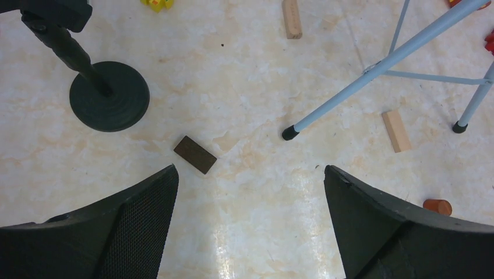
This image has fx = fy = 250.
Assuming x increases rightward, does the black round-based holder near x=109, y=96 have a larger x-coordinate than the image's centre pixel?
no

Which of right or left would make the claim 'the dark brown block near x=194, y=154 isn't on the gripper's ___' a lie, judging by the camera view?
left

